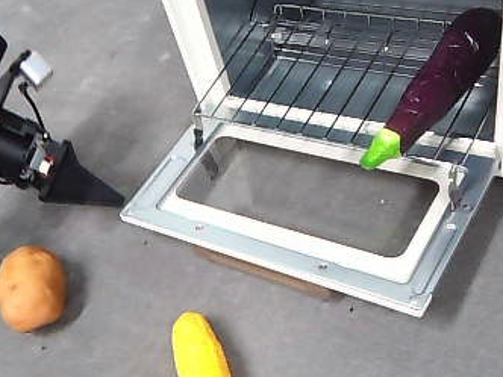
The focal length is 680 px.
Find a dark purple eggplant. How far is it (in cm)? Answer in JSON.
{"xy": [441, 77], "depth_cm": 51.9}
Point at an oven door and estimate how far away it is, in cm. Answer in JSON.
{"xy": [308, 208], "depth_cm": 63.7}
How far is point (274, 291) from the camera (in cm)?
59.4
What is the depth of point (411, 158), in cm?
57.0
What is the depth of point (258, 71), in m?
0.716
